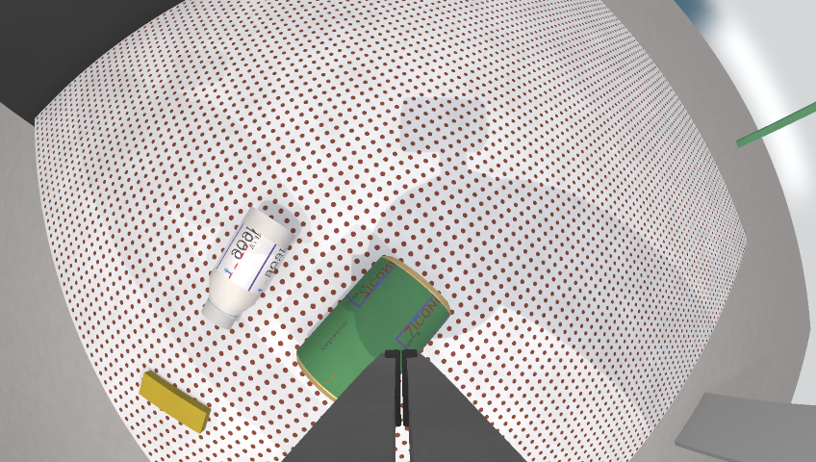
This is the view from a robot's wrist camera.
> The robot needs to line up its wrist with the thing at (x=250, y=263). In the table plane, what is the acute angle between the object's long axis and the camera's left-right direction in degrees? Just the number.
61
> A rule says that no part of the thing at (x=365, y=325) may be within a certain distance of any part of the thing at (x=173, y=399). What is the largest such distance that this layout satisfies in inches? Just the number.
4.7
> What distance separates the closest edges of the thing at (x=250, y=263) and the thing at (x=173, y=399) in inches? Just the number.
3.6
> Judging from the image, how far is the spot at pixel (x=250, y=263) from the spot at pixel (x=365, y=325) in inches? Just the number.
4.1
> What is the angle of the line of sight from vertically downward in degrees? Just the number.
15
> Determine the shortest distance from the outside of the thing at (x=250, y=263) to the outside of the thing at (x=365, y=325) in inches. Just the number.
2.1
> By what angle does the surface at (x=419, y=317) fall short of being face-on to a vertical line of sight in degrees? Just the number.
18
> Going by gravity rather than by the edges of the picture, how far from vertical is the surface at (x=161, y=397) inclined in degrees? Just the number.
90
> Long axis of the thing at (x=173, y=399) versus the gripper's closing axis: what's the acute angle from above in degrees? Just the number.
24
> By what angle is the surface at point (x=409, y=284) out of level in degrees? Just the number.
14
